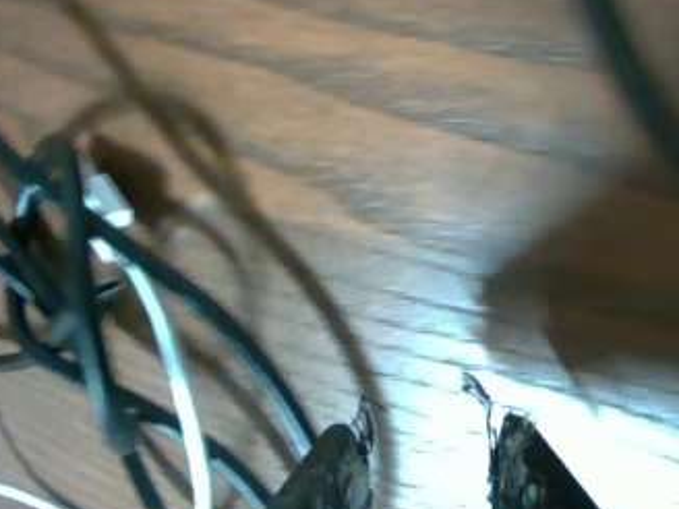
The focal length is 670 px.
> Compute the depth of the surface at (644, 381) in camera coordinates.
I'd say 4.0 in.
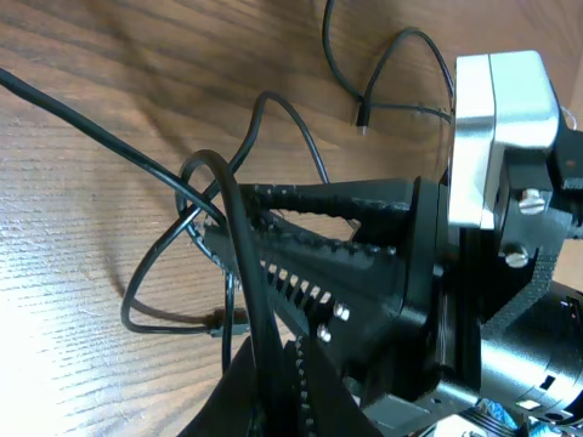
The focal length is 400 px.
> Compute the depth of the surface at (577, 358) in camera coordinates.
I'd say 5.6 in.
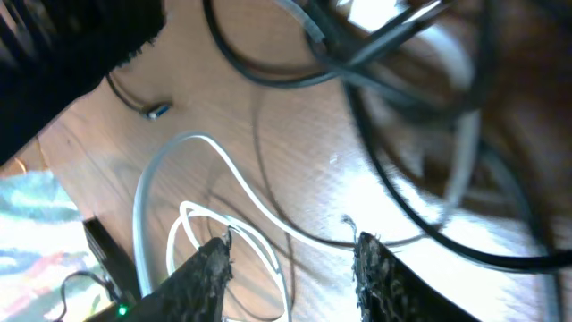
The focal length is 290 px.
> Compute the depth of the surface at (57, 229) in camera coordinates.
I'd say 33.1 in.
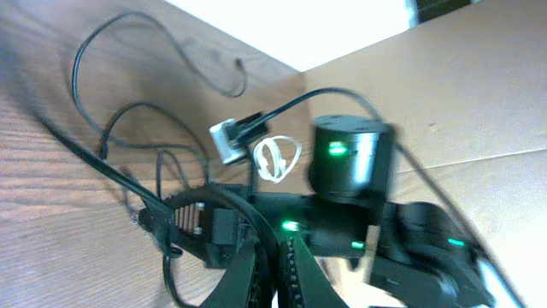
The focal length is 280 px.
> Compute the depth of the surface at (82, 149) in camera coordinates.
I'd say 13.3 in.
